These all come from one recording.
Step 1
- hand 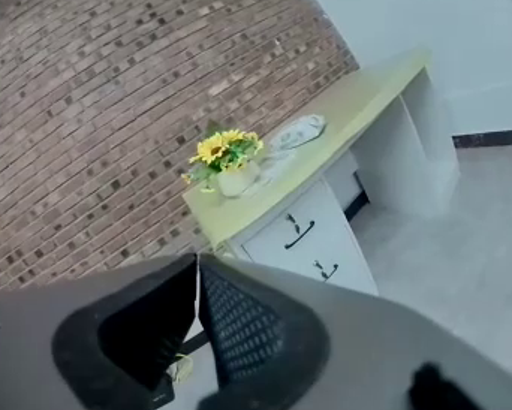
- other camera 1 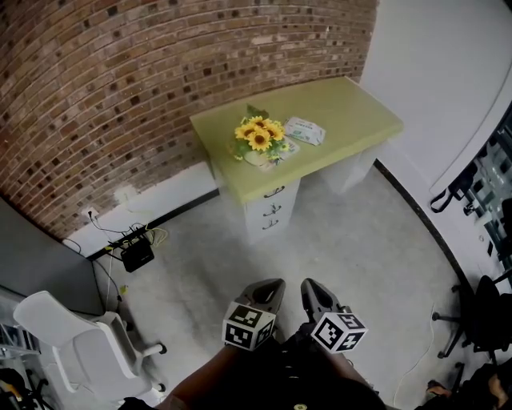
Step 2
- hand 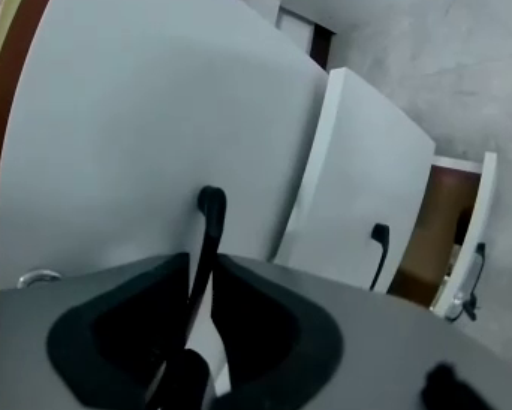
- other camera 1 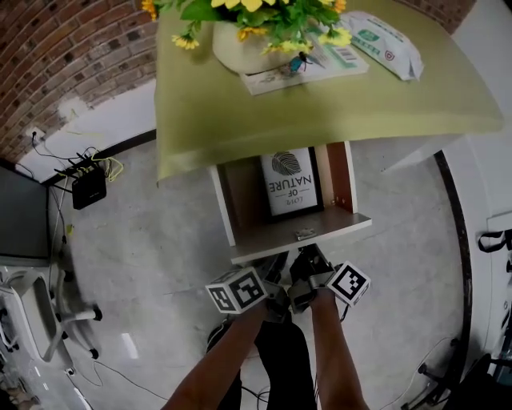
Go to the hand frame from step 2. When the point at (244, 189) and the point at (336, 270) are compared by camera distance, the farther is the point at (336, 270).
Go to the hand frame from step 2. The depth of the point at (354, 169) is 15 cm.
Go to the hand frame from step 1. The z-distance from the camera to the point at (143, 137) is 91 cm.
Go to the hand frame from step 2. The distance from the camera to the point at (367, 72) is 62 cm.
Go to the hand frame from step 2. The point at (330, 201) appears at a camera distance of 14 cm.
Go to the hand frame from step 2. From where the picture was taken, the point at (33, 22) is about 12 cm away.
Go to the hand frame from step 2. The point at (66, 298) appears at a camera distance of 5 cm.
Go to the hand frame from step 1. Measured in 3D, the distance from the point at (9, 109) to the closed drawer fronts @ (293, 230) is 134 cm.
